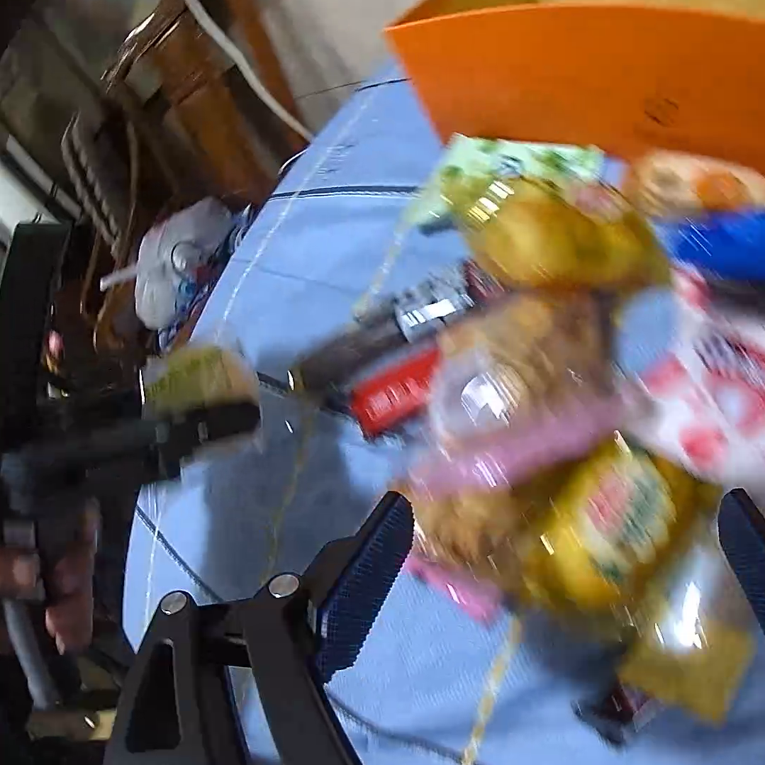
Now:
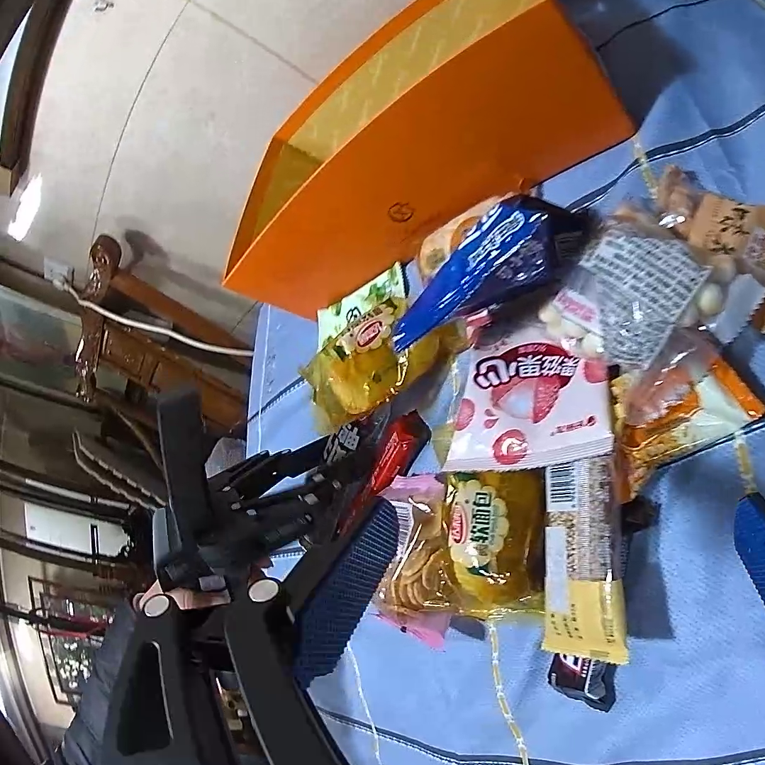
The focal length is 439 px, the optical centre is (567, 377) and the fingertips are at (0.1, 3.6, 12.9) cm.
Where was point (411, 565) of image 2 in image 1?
[494, 510]
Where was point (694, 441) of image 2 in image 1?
out of view
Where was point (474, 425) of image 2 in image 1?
[677, 395]
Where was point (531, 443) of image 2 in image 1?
[729, 455]
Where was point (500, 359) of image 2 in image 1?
[729, 344]
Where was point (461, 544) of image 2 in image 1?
[598, 526]
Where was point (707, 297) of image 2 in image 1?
out of view
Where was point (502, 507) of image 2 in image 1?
[668, 510]
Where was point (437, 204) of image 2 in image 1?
[697, 133]
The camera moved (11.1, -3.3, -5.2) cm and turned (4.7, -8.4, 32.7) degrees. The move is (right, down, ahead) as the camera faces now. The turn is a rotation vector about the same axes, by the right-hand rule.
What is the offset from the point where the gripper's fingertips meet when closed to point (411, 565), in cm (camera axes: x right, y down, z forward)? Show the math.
Match in image 1: (494, 510)
Lens distortion: too large to triangulate
Depth ≈ 21.6 cm
Right of the camera ≈ -8.6 cm
Down from the camera ≈ 10.4 cm
Offset = (right, down, depth) - fingertips = (-8.6, 10.4, 21.6) - (0.1, 3.6, 12.9) = (-8.7, 6.8, 8.7) cm
Between the fingers? no
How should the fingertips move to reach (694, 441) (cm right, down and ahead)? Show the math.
Match in image 1: out of view, so can't triangulate
Depth ≈ 18.2 cm
Right of the camera ≈ 5.5 cm
Down from the camera ≈ 2.7 cm
Offset = (right, down, depth) - fingertips = (5.5, 2.7, 18.2) - (0.1, 3.6, 12.9) = (5.4, -0.9, 5.3) cm
Between the fingers? no
